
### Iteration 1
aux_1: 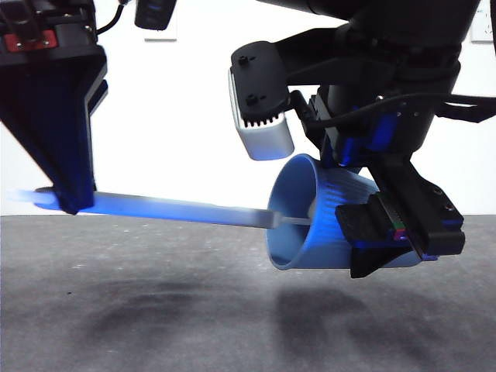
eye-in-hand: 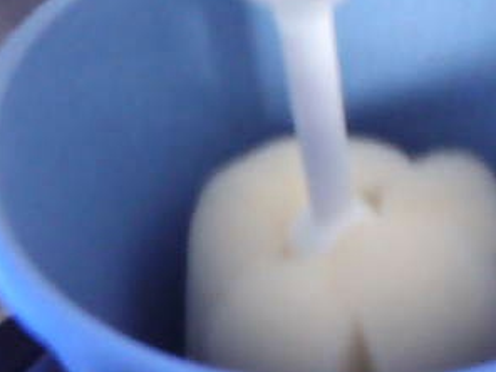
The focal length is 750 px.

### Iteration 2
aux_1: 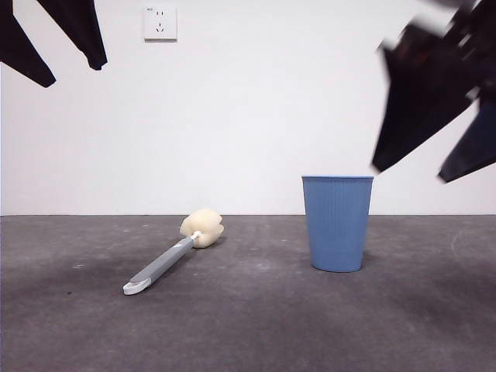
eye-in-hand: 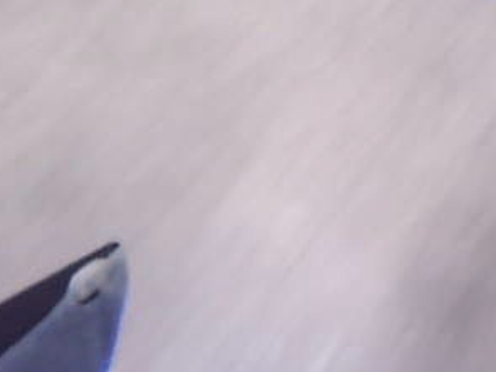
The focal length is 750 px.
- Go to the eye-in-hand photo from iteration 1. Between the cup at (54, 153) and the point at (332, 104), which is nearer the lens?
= cup at (54, 153)
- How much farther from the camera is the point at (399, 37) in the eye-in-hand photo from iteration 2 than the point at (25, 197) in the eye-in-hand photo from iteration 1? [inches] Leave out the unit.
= 6.8
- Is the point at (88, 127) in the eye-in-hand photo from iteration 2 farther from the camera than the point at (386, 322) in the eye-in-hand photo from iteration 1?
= yes
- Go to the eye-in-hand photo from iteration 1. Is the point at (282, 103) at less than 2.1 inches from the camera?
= no
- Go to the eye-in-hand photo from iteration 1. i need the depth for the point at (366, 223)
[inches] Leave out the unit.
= 4.1
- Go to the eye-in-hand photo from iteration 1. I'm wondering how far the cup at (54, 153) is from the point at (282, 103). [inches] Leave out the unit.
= 1.7
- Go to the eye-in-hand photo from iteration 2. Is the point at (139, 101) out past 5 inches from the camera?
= yes
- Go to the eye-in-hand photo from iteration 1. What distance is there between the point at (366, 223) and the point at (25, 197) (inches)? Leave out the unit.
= 1.8
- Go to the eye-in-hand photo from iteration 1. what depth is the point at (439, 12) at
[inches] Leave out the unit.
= 4.2
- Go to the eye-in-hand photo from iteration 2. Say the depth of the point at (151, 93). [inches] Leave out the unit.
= 10.6
